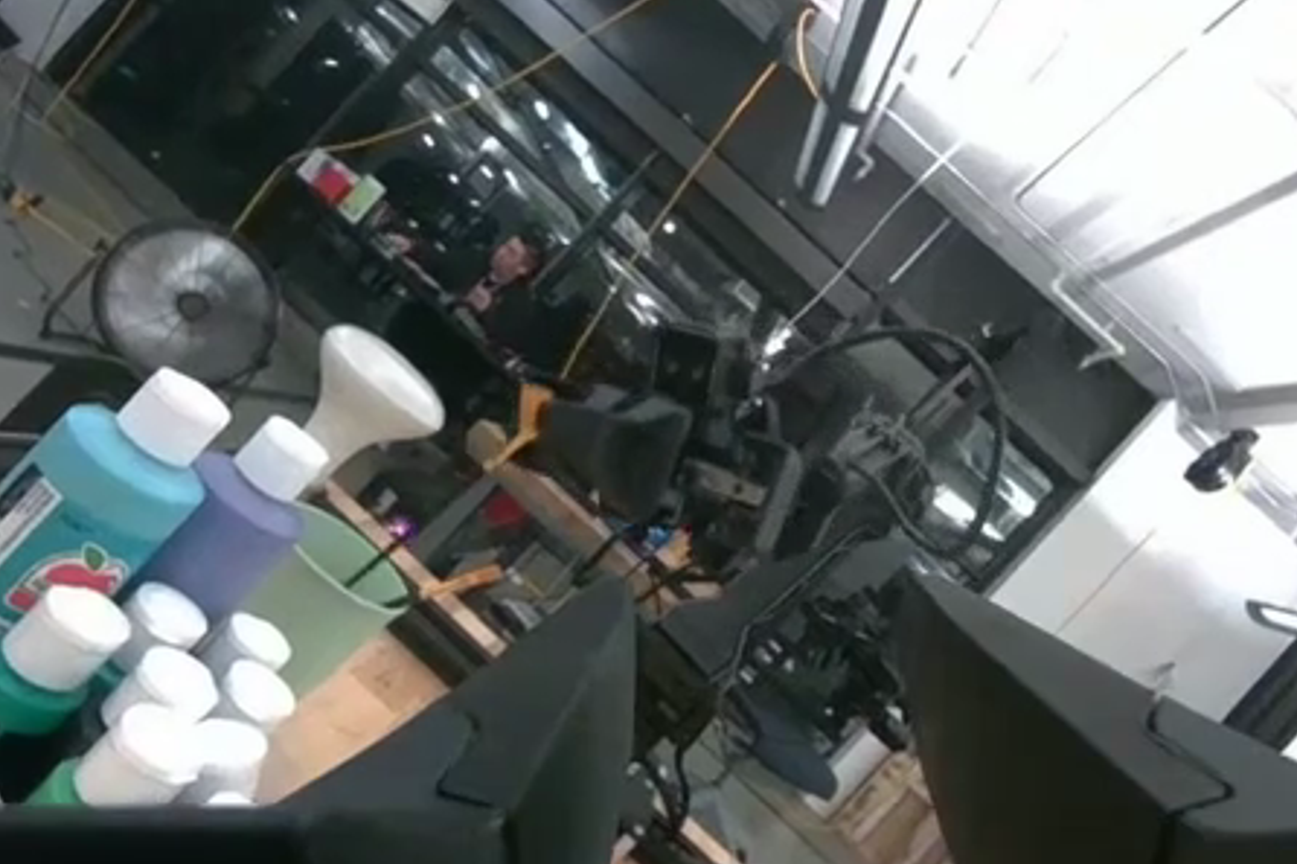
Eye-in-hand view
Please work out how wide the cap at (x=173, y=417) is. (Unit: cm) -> 2.8 cm
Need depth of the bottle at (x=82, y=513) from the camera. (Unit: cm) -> 29.2 cm
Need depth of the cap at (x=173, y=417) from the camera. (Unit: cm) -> 30.7 cm
